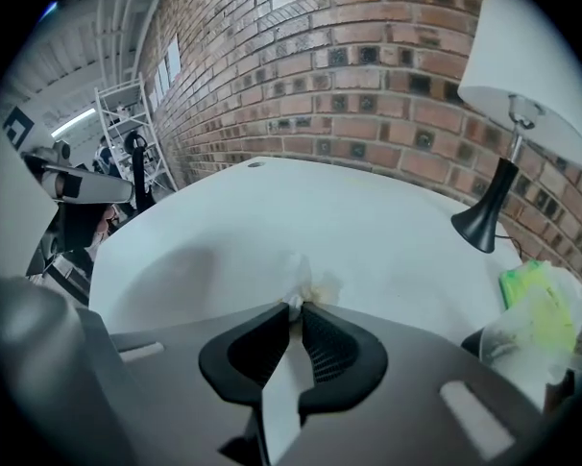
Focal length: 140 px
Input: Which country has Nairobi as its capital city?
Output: Kenya
Input: The spot near 307,275 is how far from the camera? Roughly is fine.
Output: About 0.14 m from the camera.
Input: what depth is point 324,206 at
Roughly is fine.
Output: Maybe 0.22 m.
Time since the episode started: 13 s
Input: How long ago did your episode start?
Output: 13 seconds
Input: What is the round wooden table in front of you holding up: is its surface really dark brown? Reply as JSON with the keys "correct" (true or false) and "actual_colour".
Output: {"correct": false, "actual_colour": "white"}
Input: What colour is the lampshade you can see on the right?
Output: White
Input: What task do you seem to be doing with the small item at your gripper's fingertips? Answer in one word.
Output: Grasping
